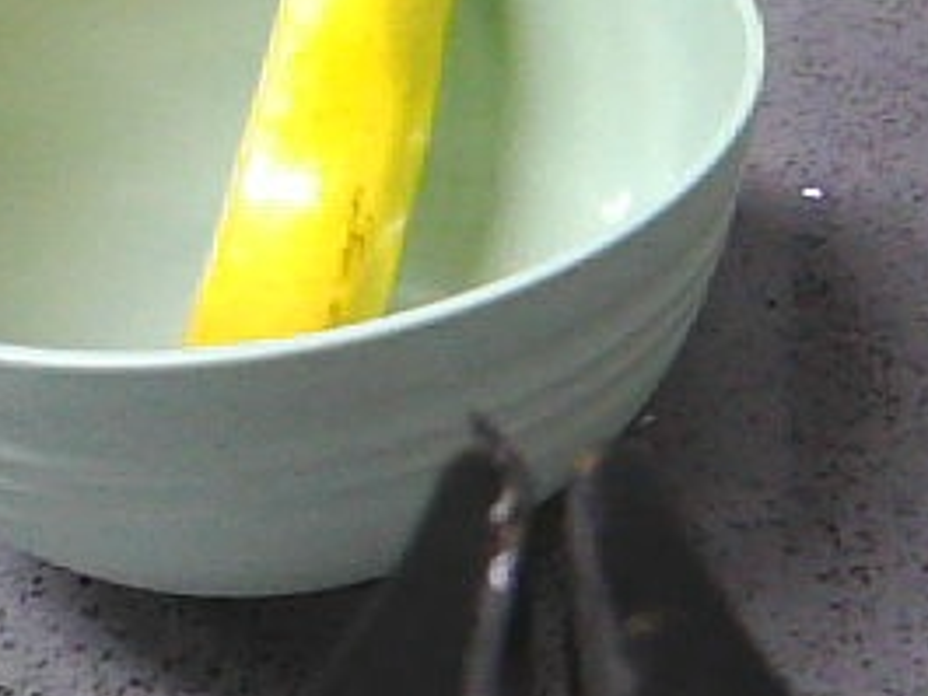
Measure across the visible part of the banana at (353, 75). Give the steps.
Actual size ~ 3.9 cm
Edges: (267, 52), (439, 99)
Size in the image = sqrt((439 - 267)**2 + (99 - 52)**2) = 178 px
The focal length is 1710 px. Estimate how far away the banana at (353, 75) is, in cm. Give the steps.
Depth = focal length * actual size / size in the image = 1710 * 3.9 / 178 = 37.5 cm
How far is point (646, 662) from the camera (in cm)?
8.5
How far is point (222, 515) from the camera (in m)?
0.276
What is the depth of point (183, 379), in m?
0.252
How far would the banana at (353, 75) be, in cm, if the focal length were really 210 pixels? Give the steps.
Depth = focal length * actual size / size in the image = 210 * 3.9 / 178 = 4.6 cm
